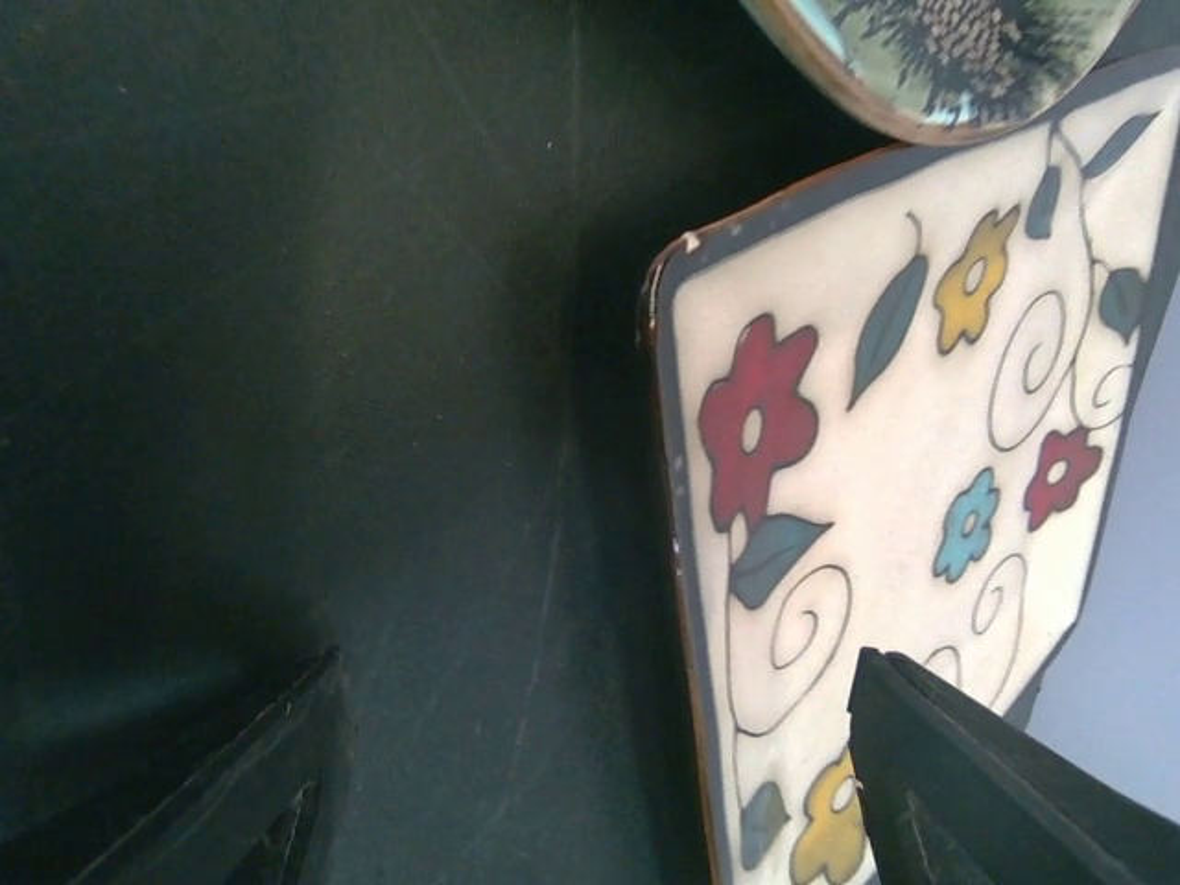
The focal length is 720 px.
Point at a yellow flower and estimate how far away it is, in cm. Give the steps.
Position in the image: (968, 284)
Edge pixels: (942, 353), (997, 214)
Size in pixels = √((997 - 942)² + (353 - 214)²) = 149 px
Real size ≈ 3.2 cm
Depth = focal length × real size / size in pixels = 720 × 3.2 / 149 = 15.5 cm
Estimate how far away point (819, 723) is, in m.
0.178
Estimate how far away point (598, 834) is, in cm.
15.1
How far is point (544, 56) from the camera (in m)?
0.092
